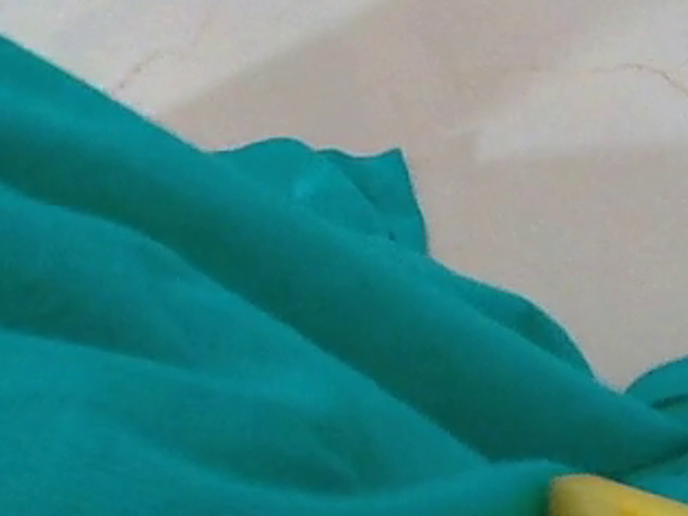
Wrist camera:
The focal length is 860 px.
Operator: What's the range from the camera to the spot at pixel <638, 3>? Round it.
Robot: 42 cm
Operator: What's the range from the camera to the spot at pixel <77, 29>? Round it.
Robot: 54 cm
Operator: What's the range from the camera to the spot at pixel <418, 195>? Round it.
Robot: 40 cm
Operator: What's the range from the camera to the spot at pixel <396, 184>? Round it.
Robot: 40 cm
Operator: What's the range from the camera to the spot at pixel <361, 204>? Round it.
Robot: 39 cm
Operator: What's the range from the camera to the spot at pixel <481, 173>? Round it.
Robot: 39 cm
